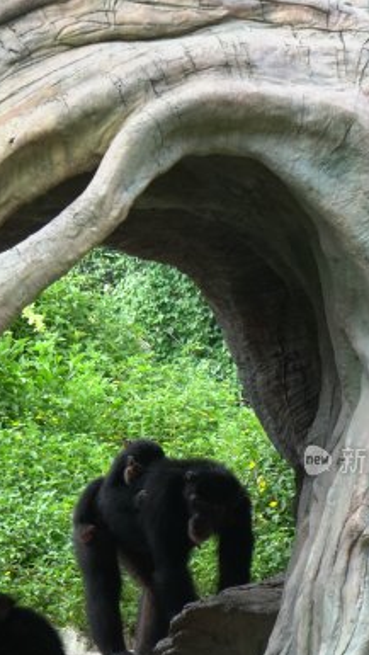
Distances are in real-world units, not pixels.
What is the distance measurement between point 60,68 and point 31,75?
3.9 inches

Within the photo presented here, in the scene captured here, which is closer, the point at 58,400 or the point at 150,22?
the point at 150,22

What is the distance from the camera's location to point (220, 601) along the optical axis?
27.0ft

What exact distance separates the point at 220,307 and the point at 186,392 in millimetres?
7845

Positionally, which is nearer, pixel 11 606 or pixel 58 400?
pixel 11 606

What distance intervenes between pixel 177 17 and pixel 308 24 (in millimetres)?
514

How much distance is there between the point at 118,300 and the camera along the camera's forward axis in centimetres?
1973

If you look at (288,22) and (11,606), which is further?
(11,606)

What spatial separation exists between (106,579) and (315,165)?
194 inches

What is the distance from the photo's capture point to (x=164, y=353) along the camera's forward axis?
1939cm

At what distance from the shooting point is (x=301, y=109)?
602 centimetres

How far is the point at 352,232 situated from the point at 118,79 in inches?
38.9

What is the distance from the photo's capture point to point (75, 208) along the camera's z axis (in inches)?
220

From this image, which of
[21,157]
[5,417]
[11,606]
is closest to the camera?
[21,157]

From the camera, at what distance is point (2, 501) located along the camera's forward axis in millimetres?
13324

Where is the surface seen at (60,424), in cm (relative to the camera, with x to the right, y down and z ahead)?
(-107, 84, 1514)

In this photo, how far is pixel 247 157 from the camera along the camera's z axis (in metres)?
6.27

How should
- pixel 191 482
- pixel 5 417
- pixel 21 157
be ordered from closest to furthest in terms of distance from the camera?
pixel 21 157
pixel 191 482
pixel 5 417

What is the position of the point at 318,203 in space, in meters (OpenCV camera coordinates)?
(0.47, -0.43, 6.15)

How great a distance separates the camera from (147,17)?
598 cm

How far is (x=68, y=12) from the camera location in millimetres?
5937

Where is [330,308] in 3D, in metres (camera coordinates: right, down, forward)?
(0.54, -0.07, 6.52)

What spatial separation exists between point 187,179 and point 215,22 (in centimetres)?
92
